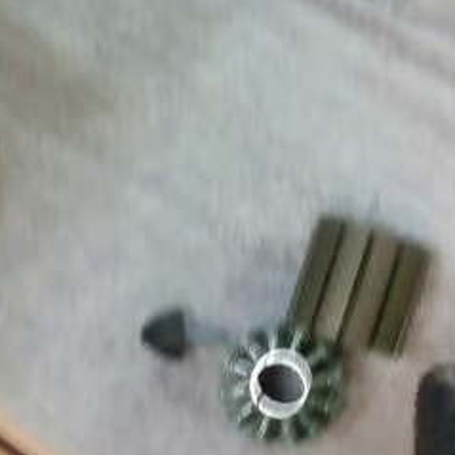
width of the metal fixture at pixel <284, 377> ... 4.0 centimetres
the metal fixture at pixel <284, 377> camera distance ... 38.5 centimetres
